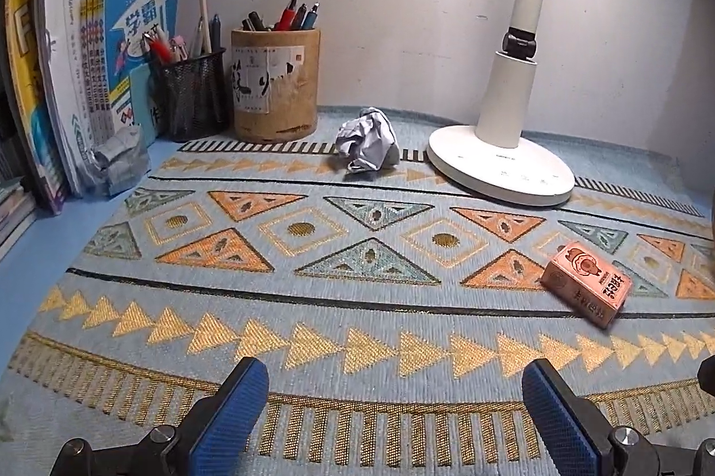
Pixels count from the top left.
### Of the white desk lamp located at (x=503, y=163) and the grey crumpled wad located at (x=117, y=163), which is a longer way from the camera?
the white desk lamp

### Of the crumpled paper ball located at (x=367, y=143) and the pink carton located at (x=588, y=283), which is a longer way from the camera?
the crumpled paper ball

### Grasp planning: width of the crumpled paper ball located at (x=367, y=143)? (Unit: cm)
5.1cm

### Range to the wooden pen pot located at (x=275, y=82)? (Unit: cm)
30.0cm

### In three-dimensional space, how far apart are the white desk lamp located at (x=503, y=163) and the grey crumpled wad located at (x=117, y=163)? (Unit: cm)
36.4cm

